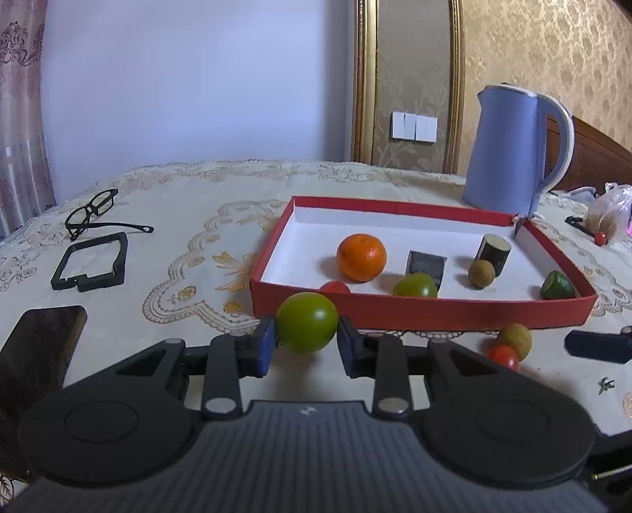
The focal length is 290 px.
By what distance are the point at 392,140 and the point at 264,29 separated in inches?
22.67

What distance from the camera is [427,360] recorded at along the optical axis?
0.297 ft

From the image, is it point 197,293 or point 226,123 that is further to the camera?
point 226,123

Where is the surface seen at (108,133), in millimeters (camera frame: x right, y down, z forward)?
(-732, -427, 835)

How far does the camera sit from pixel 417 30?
0.737 metres

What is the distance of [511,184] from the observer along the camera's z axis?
1.313ft

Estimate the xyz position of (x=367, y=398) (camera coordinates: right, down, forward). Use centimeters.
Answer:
(3.4, 8.6, 15.3)

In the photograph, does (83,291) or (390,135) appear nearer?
(83,291)

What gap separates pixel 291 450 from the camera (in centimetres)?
4.8

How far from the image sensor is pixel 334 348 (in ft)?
0.618

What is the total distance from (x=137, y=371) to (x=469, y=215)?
15.14 inches

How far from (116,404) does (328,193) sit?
1.495ft

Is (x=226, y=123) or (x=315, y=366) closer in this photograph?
(x=315, y=366)

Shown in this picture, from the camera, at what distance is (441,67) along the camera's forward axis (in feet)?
2.621

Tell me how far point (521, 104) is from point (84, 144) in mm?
1307

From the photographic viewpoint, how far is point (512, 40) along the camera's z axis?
2.558 ft

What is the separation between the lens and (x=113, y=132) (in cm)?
83.7

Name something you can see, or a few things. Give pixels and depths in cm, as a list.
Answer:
- green tomato (307, 322): 13.4 cm
- red tray (423, 312): 18.8 cm
